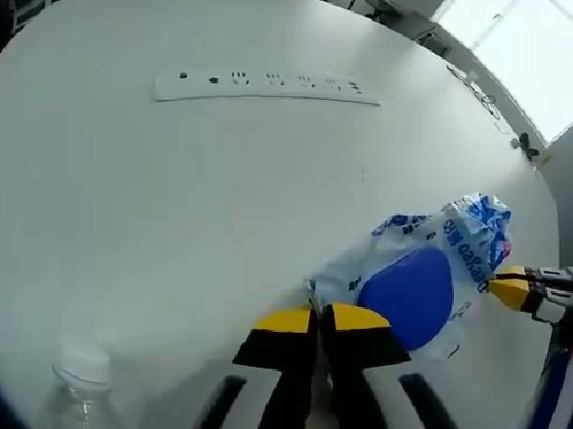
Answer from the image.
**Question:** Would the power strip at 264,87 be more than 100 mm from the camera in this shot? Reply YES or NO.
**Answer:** YES

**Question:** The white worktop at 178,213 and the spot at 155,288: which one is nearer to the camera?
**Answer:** spot at 155,288

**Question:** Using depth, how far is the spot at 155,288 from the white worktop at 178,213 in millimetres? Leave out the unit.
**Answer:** 49

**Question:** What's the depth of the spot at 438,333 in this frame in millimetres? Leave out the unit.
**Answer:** 141

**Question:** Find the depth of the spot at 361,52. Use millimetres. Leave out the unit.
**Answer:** 394

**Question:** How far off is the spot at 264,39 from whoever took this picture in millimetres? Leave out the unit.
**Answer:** 287

